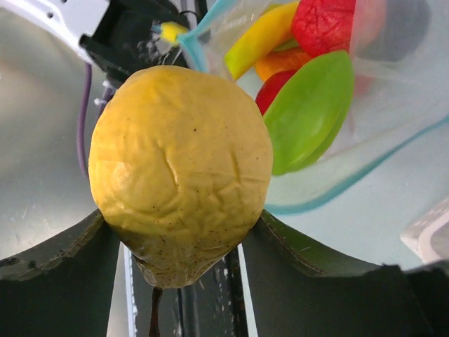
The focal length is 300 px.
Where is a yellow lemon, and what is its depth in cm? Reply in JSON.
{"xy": [181, 164], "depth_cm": 9.1}
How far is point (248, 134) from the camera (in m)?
0.10
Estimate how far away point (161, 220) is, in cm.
9.5
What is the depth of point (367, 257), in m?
0.29
